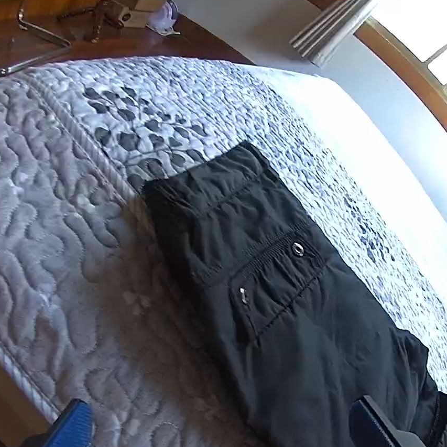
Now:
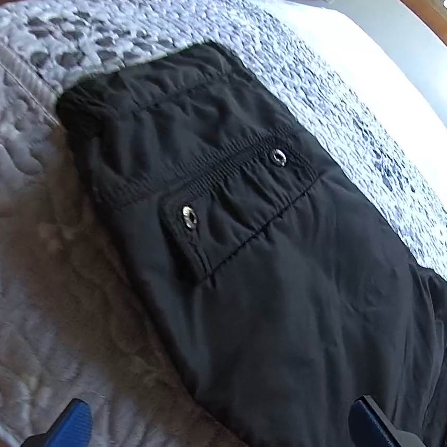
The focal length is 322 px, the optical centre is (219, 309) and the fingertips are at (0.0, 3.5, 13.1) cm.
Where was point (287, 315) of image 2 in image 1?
[305, 366]
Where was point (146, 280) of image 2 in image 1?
[222, 341]
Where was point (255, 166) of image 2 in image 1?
[282, 256]
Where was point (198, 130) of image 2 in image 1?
[245, 227]
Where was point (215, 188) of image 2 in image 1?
[256, 273]
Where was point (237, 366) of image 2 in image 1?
[274, 402]
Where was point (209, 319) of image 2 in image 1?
[256, 369]
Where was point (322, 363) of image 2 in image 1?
[327, 402]
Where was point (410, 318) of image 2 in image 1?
[390, 370]
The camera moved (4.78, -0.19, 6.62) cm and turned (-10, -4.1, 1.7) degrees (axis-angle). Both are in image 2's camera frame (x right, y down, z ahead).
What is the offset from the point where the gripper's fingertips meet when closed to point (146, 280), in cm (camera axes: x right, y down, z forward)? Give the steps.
Match in image 1: (222, 341)
Lens distortion: small
With the camera's turn undone = (222, 341) rotated by (10, 4.1, -1.7) degrees = (245, 284)
Parallax in x = 245 - 146 = 99 px
Pixels from centre = 245 - 219 = 26 px
Depth = (focal length × move right - pixels from centre × move ahead) / parallax = (322 × 4.78 - 26 × 6.62) / 99 = (1539.16 - 172.12) / 99 = 1367.04 / 99 = 13.8 cm
Right of the camera = (x - centre x) × depth / focal length = (146 - 219) × 13.8 / 322 = -3.1 cm
Down from the camera = (y - centre y) × depth / focal length = (280 - 309) × 13.8 / 322 = -1.2 cm
Offset = (right, down, depth) - fingertips = (-3.1, -1.2, 13.8) - (0.0, 3.5, 13.1) = (-3.1, -4.7, 0.7) cm
Would closing now pinch that exact spot? no
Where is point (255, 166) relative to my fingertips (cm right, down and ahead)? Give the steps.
Match in image 1: (282, 256)
Lens distortion: noticeable, but triangulation still works here
With the camera's turn undone = (282, 256) rotated by (10, 4.1, -1.7) degrees = (307, 192)
Parallax in x = 307 - 255 = 52 px
Pixels from centre = 307 - 219 = 88 px
Depth = (focal length × move right - pixels from centre × move ahead) / parallax = (322 × 4.78 - 88 × 6.62) / 52 = (1539.16 - 582.56) / 52 = 956.6 / 52 = 18.4 cm
Right of the camera ≈ 2.2 cm
Down from the camera ≈ -8.8 cm
Offset = (right, down, depth) - fingertips = (2.2, -8.8, 18.4) - (0.0, 3.5, 13.1) = (2.2, -12.3, 5.3) cm
Would closing now pinch that exact spot? no
